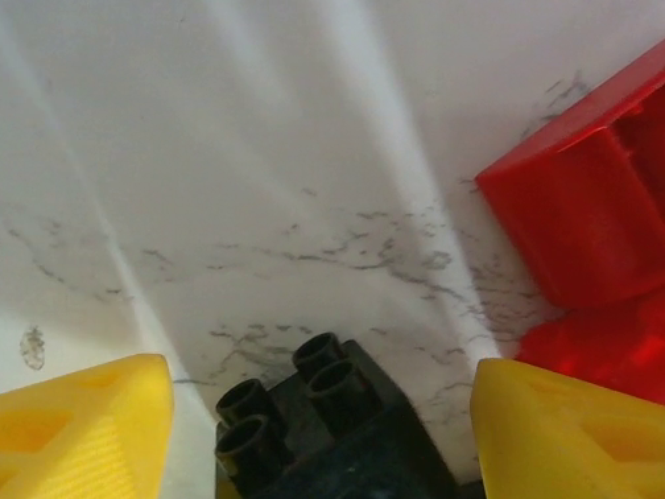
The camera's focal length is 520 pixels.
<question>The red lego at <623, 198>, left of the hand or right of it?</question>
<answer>right</answer>
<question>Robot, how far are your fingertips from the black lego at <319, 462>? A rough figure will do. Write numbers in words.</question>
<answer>two centimetres</answer>
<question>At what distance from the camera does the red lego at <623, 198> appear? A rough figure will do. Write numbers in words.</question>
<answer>nine centimetres</answer>
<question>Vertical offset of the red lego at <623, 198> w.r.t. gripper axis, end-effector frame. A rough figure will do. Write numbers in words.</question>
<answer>three centimetres up</answer>
